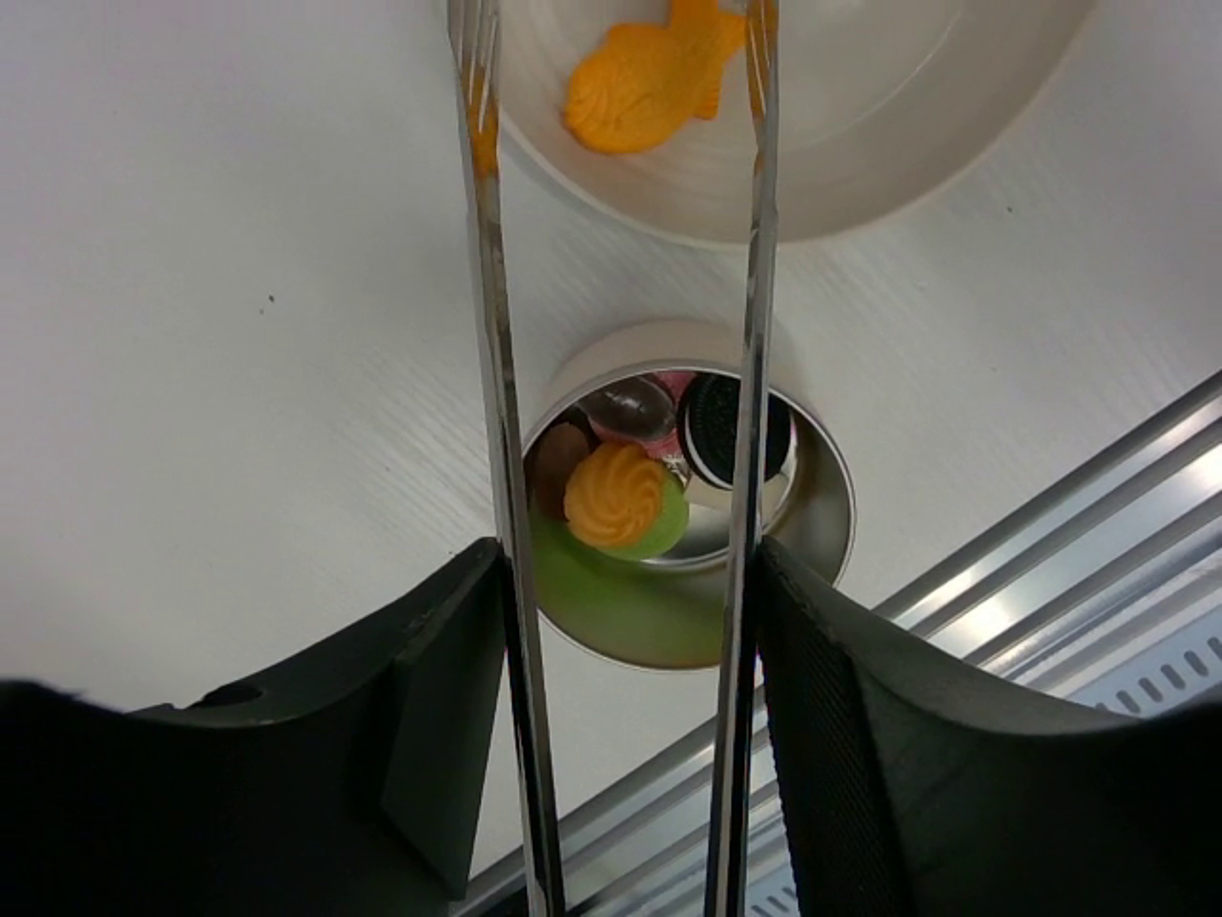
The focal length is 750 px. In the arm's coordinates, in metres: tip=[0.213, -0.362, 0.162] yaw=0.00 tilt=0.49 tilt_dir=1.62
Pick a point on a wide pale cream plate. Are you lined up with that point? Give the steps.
Wide pale cream plate: at (902, 90)
Going straight down, the gripper lands at: (638, 388)
Error right in the picture ≈ 0.086 m
Error up in the picture ≈ 0.094 m
Picture right, in the arm's axes = (cos(yaw), sin(yaw)) = (cos(0.00), sin(0.00)) = (1.000, 0.000)
Picture up, in the arm's axes = (-sin(yaw), cos(yaw)) = (0.000, 1.000)
Move = error right · picture right + error up · picture up = 0.086 · (1.000, 0.000) + 0.094 · (0.000, 1.000) = (0.086, 0.094) m
Target = tip + move = (0.213, -0.362) + (0.086, 0.094) = (0.299, -0.268) m
Length of the move = √(0.086² + 0.094²) = 0.127 m
Lined up (within 0.02 m)? 0.127 ≥ 0.02, so no
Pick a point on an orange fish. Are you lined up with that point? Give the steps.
Orange fish: at (652, 77)
Going straight down, the gripper lands at: (638, 388)
Error right in the picture ≈ 0.005 m
Error up in the picture ≈ 0.098 m
Picture right, in the arm's axes = (cos(yaw), sin(yaw)) = (cos(0.00), sin(0.00)) = (1.000, 0.000)
Picture up, in the arm's axes = (-sin(yaw), cos(yaw)) = (0.000, 1.000)
Move = error right · picture right + error up · picture up = 0.005 · (1.000, 0.000) + 0.098 · (0.000, 1.000) = (0.005, 0.098) m
Target = tip + move = (0.213, -0.362) + (0.005, 0.098) = (0.218, -0.264) m
Length of the move = √(0.005² + 0.098²) = 0.098 m
Lined up (within 0.02 m)? 0.098 ≥ 0.02, so no
